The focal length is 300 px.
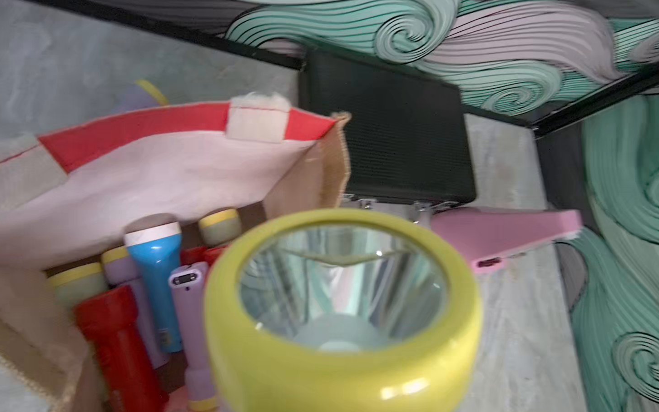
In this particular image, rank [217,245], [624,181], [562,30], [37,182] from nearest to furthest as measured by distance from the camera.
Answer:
[37,182], [217,245], [562,30], [624,181]

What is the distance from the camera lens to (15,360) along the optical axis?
0.145 metres

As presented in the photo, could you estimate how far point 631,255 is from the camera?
1.955ft

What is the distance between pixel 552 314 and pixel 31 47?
91.5cm

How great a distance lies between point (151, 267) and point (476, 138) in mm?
614

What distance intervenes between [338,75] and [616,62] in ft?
1.772

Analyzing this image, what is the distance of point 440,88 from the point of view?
526 mm

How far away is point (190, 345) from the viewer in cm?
28.8

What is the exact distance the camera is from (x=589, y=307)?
662 mm

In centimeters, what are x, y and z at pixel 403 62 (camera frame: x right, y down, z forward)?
(13.7, -24.5, 54.8)

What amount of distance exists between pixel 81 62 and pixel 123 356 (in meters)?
0.326

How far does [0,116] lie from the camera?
0.334m

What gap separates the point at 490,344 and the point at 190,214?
1.714 feet

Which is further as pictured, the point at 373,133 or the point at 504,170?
the point at 504,170

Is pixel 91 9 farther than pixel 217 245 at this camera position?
Yes

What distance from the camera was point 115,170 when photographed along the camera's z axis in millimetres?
203

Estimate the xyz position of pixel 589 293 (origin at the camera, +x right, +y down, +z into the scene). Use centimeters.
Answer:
(57.5, 18.1, 66.2)

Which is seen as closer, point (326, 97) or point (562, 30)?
point (326, 97)

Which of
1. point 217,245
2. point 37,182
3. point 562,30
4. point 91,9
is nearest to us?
point 37,182

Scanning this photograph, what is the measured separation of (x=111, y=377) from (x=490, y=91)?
29.21 inches

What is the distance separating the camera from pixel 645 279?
57.6 cm

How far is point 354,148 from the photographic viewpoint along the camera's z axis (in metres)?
0.435

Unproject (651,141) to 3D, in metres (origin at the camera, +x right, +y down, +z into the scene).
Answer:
(0.625, -0.118, 0.569)
